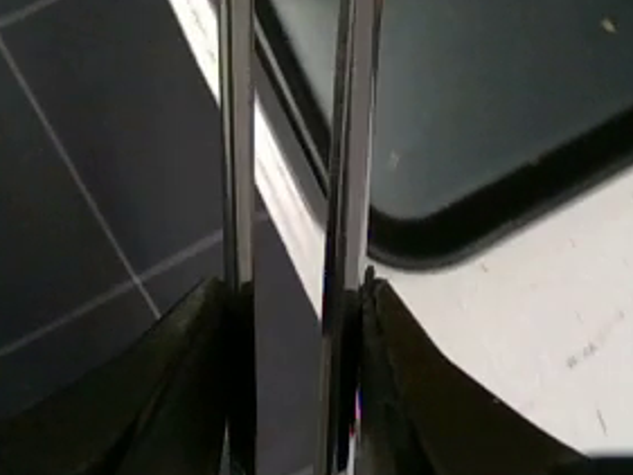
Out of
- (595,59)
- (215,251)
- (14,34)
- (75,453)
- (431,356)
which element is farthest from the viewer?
(595,59)

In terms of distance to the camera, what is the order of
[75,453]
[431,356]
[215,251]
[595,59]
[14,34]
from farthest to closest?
[595,59] → [215,251] → [14,34] → [431,356] → [75,453]

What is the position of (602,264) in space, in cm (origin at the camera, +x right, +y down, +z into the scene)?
(11.9, 1.1, 36.4)

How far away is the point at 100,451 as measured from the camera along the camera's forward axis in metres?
0.077

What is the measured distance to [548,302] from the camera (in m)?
0.360

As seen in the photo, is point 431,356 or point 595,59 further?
point 595,59

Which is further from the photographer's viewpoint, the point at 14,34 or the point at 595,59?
the point at 595,59

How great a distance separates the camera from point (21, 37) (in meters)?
0.289

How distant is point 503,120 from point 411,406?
265 millimetres

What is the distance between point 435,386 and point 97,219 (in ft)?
0.745

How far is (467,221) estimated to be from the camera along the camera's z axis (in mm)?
331

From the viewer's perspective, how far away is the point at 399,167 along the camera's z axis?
1.089ft

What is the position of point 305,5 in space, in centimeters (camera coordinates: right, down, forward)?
(-0.4, -8.3, 31.2)

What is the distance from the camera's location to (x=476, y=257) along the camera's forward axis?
0.323 metres

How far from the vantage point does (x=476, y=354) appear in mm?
355

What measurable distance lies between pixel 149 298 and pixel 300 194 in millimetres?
65

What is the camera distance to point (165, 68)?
303 mm

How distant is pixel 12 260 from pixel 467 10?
0.615 feet

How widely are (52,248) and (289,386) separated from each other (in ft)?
0.326

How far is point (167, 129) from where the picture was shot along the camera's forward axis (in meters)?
0.306

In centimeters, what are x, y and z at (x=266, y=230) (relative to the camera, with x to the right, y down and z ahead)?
(-1.8, -0.3, 32.1)

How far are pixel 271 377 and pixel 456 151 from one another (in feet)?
0.361
